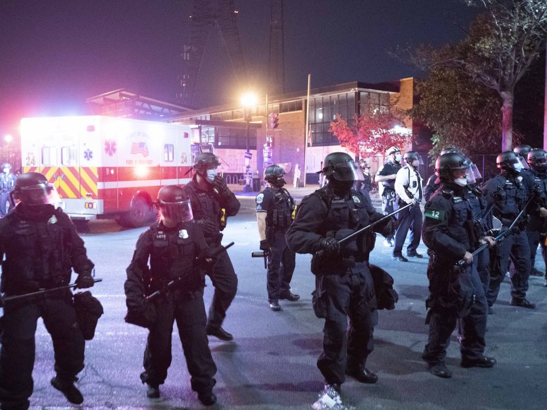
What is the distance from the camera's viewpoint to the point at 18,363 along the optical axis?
146 inches

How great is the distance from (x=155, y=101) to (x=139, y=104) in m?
2.45

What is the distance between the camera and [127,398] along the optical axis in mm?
4239

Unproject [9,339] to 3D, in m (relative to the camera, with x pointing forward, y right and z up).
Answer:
(3.73, -1.87, -0.95)

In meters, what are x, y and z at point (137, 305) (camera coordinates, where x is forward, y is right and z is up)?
(3.87, -0.99, -0.74)

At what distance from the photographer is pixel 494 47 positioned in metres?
23.3

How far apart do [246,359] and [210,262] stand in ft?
4.79

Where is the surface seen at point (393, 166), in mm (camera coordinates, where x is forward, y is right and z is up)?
(10858, 2456, 793)

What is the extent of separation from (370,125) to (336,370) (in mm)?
32570

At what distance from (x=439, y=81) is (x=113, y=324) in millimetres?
24959

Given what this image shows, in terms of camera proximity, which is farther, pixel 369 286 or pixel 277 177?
pixel 277 177

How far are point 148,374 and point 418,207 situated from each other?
24.1 ft

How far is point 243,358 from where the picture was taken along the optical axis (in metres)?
5.16

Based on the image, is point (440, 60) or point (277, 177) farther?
point (440, 60)

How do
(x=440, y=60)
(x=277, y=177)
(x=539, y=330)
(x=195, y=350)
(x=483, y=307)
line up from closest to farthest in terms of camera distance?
(x=195, y=350) → (x=483, y=307) → (x=539, y=330) → (x=277, y=177) → (x=440, y=60)

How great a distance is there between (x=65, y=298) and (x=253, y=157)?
46958 millimetres

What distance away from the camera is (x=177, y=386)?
447 cm

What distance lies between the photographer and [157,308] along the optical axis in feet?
13.3

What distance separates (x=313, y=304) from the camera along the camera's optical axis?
4.29 metres

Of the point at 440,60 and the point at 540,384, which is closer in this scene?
the point at 540,384

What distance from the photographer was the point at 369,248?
4.32 m

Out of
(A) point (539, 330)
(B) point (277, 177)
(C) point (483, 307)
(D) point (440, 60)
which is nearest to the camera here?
(C) point (483, 307)

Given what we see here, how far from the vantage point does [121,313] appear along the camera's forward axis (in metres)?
6.77
